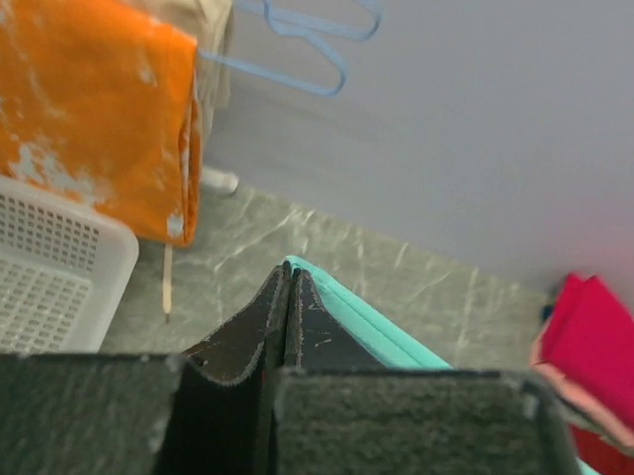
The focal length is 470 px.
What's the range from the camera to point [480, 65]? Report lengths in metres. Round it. roughly 0.52 m
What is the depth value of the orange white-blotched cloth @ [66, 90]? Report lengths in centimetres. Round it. roughly 39 cm
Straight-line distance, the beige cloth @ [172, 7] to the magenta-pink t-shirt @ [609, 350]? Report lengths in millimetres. roughly 811 mm
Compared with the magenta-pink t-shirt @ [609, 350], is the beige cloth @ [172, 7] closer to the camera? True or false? true
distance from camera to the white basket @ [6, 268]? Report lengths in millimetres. roughly 540 mm
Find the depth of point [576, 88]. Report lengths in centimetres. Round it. roughly 53 cm
